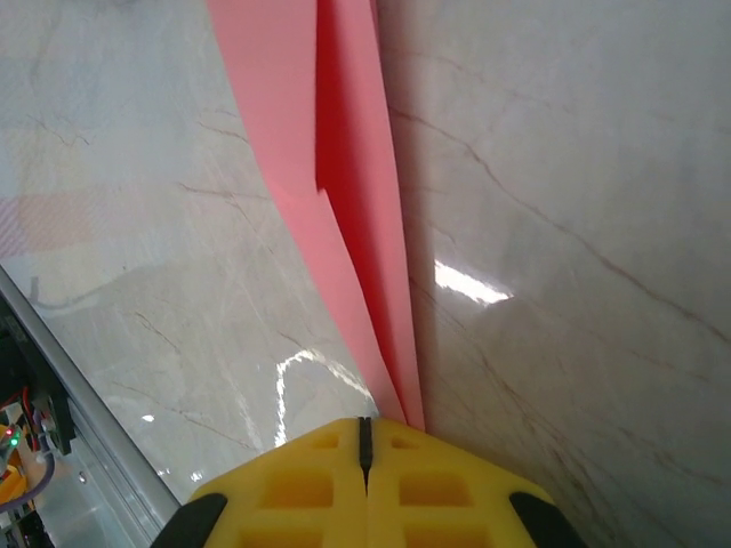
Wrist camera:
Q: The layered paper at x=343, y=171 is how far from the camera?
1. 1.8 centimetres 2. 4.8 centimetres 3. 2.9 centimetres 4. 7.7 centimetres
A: 4.
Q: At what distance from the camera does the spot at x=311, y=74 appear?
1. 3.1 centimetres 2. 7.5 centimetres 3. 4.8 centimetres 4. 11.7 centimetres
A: 2.
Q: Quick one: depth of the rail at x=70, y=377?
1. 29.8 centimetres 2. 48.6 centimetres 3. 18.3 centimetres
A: 1.
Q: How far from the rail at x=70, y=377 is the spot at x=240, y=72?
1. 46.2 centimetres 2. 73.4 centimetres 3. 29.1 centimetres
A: 3.
